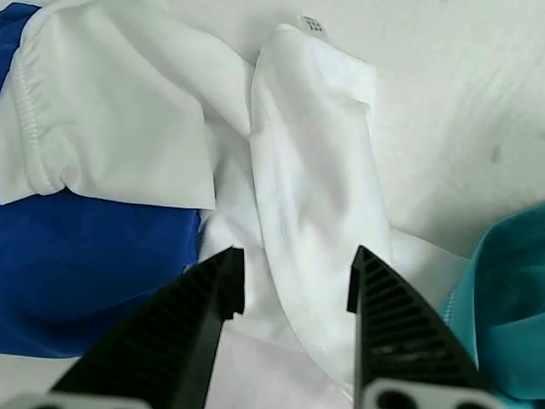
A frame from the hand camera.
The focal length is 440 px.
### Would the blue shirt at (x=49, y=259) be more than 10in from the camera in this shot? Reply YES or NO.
NO

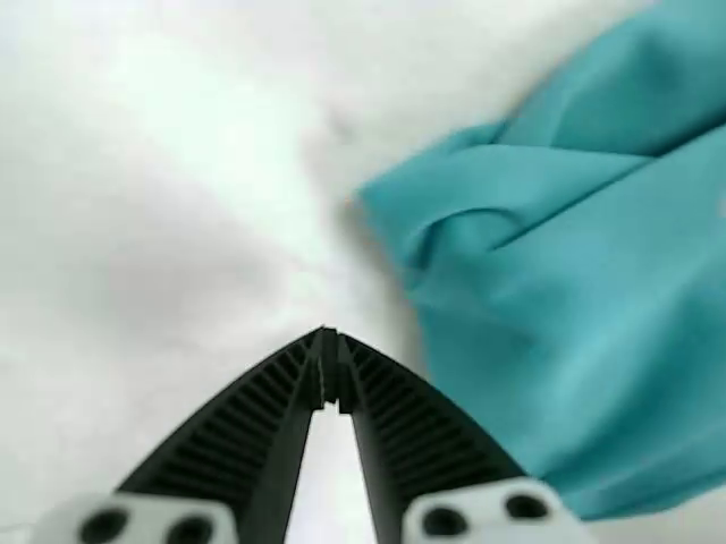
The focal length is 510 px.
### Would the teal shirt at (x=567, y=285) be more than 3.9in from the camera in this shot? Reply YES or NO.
YES

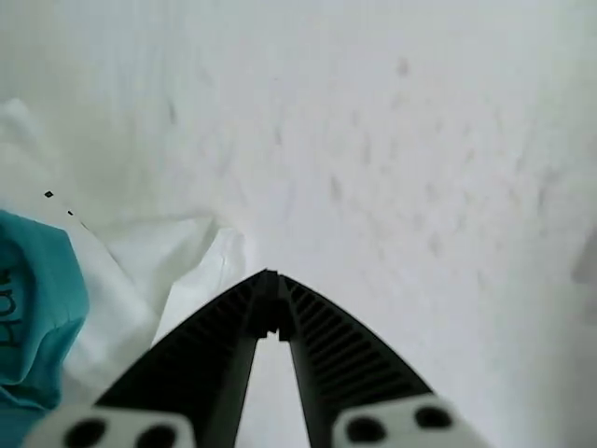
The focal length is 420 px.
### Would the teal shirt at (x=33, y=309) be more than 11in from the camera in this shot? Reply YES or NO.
NO

